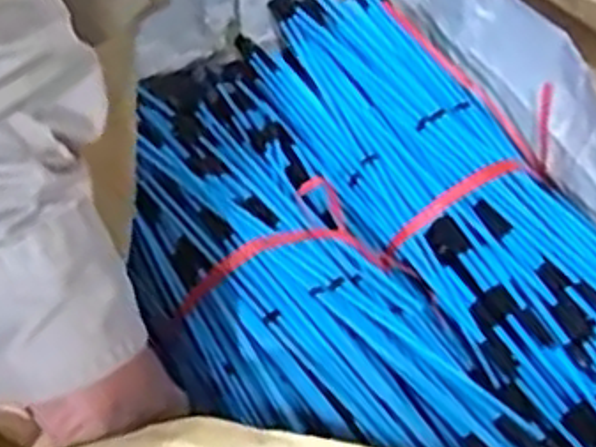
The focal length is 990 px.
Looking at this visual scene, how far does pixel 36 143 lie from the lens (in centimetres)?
32.8

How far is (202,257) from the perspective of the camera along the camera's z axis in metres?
0.447

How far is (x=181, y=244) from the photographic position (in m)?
0.460

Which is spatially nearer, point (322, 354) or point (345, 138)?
point (322, 354)

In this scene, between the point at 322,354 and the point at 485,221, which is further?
the point at 485,221

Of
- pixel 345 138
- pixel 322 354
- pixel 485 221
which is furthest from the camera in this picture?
pixel 345 138

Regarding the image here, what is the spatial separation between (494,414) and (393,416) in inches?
1.51

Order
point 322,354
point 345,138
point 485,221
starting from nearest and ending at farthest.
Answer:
point 322,354, point 485,221, point 345,138

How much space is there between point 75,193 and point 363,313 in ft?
0.479

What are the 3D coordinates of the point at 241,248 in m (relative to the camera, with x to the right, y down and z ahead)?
(-0.025, 0.011, 0.438)

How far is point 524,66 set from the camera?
0.502 metres

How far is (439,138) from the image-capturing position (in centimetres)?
48.5

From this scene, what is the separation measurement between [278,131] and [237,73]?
5.6cm

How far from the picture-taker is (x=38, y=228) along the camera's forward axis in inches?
12.76

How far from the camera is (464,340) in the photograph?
1.454 feet

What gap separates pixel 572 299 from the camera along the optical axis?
1.435 ft

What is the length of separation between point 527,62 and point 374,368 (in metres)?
0.182

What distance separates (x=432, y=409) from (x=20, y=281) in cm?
17.3

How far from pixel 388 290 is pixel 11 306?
180 mm

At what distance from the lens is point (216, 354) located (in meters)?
0.434

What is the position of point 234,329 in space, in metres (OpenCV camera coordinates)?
(-0.028, 0.046, 0.432)

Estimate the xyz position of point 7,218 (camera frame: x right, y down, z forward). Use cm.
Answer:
(-9.5, -0.2, 31.8)
